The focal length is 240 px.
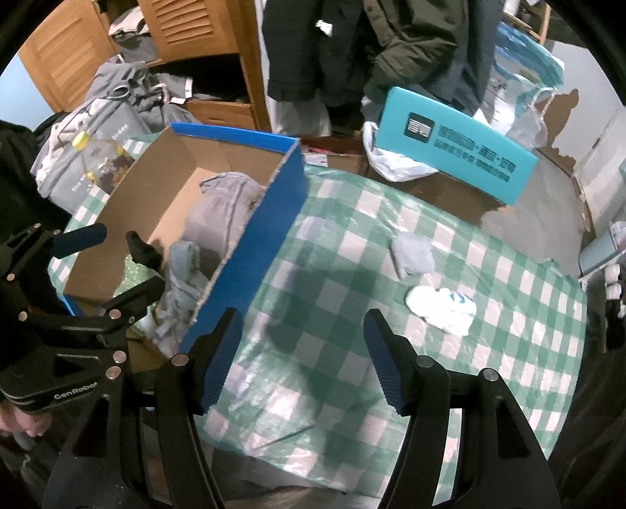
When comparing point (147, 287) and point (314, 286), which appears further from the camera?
point (314, 286)

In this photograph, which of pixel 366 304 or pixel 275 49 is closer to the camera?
pixel 366 304

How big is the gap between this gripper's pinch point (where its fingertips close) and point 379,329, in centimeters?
4.7

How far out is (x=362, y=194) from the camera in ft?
1.073

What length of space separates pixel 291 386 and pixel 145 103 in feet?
3.352

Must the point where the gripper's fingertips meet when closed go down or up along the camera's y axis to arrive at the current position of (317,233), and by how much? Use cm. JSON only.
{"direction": "up", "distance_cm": 6.1}

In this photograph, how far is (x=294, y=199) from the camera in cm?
28.9

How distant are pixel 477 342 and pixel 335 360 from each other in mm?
204

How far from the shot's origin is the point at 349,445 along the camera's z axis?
21.2cm

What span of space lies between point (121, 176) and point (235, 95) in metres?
0.848

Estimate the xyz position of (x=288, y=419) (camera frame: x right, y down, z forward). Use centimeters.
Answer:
(-1.6, 19.0, 22.8)

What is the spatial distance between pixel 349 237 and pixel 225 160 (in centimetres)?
21.5

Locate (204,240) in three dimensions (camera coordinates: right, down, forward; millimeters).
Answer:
(-120, -15, 277)

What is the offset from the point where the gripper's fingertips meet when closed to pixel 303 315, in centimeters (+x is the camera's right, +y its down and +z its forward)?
(-0.1, 3.6, 14.5)

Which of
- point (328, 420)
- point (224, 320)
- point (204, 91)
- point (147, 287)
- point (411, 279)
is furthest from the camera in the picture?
point (204, 91)

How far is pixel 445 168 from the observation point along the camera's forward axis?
40.4 cm

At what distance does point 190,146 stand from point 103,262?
0.228 meters

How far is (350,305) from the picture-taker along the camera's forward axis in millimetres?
281

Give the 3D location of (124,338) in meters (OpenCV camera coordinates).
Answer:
(-0.089, 0.042, 0.090)

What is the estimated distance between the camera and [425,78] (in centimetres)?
31.9

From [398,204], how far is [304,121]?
542 mm

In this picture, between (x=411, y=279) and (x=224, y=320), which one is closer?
(x=224, y=320)

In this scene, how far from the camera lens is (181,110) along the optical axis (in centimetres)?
77.4

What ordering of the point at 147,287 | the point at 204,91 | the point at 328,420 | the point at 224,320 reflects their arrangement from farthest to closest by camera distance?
the point at 204,91 → the point at 328,420 → the point at 147,287 → the point at 224,320

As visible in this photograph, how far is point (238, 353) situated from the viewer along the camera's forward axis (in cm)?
25.6

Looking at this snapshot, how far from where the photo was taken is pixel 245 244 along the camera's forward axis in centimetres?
21.1

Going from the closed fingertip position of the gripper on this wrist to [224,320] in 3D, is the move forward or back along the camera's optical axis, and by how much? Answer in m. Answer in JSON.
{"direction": "back", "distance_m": 0.028}
